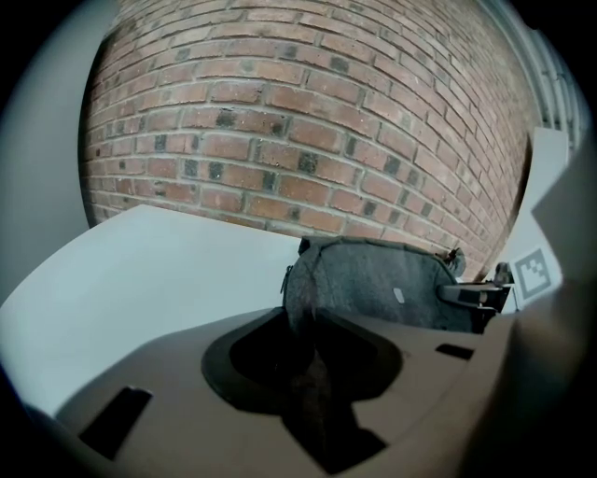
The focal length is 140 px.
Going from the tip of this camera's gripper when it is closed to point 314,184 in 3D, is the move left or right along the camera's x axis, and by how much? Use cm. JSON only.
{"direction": "right", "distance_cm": 3.0}

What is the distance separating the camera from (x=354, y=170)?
28.1cm

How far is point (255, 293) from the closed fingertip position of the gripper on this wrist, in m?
0.138

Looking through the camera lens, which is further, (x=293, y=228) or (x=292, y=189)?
(x=293, y=228)

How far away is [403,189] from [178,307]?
20.23 inches

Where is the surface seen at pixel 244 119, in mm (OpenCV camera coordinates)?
(-105, -238, 224)

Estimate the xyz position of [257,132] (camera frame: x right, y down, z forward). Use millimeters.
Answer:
(-79, -213, 239)

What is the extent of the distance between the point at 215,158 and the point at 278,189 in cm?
15.5

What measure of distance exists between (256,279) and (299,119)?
31.6 centimetres

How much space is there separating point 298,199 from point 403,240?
0.342m

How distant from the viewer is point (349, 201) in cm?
31.5

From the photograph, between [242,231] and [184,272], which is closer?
[184,272]

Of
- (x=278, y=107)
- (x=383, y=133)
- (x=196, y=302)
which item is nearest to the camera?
(x=196, y=302)

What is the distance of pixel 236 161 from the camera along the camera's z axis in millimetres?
264

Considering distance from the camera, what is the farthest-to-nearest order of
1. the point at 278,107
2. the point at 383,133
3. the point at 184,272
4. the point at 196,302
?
1. the point at 383,133
2. the point at 278,107
3. the point at 184,272
4. the point at 196,302

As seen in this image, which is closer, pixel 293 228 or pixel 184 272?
pixel 184 272

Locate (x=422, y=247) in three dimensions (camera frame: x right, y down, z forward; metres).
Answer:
(0.428, 0.033, 0.393)

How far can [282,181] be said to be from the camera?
29.0 cm

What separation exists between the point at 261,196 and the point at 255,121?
15.8 cm

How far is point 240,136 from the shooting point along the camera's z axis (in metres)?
0.240

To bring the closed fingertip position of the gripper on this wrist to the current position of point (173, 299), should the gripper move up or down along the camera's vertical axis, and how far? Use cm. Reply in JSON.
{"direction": "down", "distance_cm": 3.6}

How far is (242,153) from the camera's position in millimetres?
257

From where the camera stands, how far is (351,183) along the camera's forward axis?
0.969 ft

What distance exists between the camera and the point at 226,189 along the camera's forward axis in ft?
0.952

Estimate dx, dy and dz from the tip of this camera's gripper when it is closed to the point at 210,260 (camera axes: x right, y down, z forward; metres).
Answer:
(-0.167, -0.012, 0.123)

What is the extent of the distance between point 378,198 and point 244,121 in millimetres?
344

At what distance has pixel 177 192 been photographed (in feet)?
0.927
